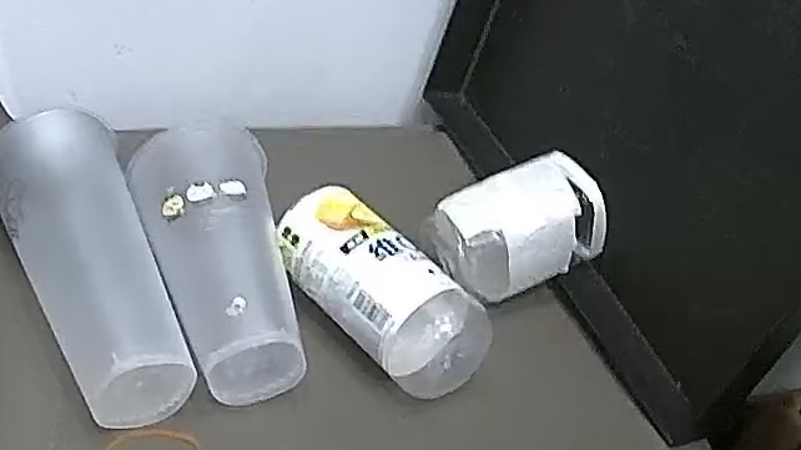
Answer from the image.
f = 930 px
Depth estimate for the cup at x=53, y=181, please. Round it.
It's about 0.50 m away.

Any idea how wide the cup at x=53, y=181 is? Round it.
It's about 0.07 m across.

